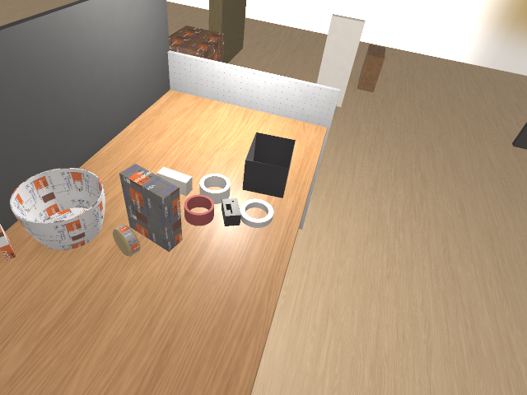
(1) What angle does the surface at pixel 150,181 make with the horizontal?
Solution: 0°
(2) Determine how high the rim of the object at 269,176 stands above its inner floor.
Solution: 13 cm
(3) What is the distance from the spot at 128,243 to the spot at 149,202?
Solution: 12 cm
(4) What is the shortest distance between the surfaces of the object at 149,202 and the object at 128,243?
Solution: 4 cm
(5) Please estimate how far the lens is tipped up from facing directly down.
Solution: 48°
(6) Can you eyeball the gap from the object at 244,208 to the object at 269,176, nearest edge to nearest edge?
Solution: 6 cm
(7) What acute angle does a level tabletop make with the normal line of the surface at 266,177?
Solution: 0°
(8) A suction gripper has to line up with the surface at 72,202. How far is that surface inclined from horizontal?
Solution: 72°
